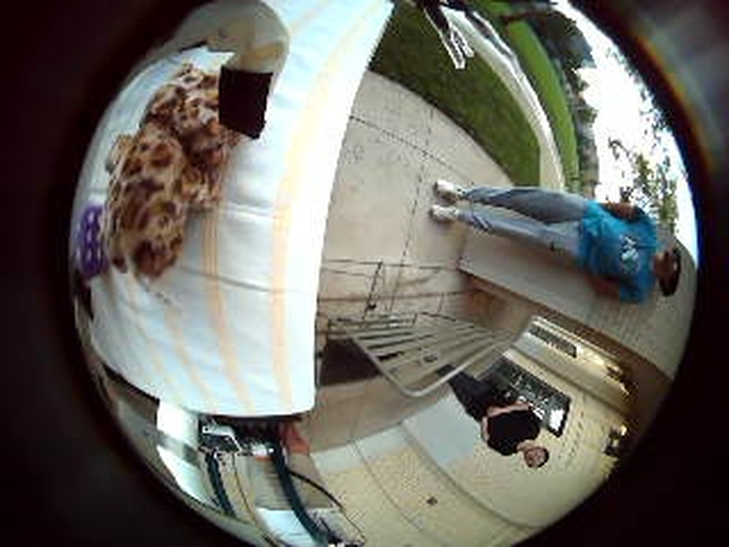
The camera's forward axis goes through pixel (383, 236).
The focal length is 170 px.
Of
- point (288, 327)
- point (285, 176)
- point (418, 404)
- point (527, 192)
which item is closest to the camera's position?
point (285, 176)

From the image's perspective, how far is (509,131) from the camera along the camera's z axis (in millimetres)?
1484

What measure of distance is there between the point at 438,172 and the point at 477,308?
70.07 inches

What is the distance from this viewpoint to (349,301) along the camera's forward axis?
1.058 meters

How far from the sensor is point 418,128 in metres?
0.986

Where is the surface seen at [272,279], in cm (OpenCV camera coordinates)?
(-10.2, 2.7, 14.3)

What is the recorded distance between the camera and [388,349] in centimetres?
32.6

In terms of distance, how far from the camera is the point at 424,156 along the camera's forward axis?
106.7cm

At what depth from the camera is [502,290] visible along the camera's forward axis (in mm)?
1260

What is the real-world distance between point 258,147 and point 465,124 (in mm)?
1646

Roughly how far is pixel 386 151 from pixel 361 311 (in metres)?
1.027

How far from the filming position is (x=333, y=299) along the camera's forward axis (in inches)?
39.54

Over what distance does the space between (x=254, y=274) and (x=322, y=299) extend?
35.82 inches

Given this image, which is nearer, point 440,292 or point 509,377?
point 440,292

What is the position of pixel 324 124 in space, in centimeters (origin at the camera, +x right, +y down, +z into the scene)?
(-5.2, -11.9, 13.3)

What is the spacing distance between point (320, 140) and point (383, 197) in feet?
2.931

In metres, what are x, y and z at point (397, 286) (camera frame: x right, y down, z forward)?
(0.124, 0.255, 1.214)

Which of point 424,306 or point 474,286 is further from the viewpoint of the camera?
point 474,286

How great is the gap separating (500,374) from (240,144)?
573.1cm

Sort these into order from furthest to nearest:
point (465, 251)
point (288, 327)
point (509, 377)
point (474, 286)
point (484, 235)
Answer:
1. point (509, 377)
2. point (474, 286)
3. point (465, 251)
4. point (484, 235)
5. point (288, 327)

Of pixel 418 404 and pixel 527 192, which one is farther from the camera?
pixel 418 404

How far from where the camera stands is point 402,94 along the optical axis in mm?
870

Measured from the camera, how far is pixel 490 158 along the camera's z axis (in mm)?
1449
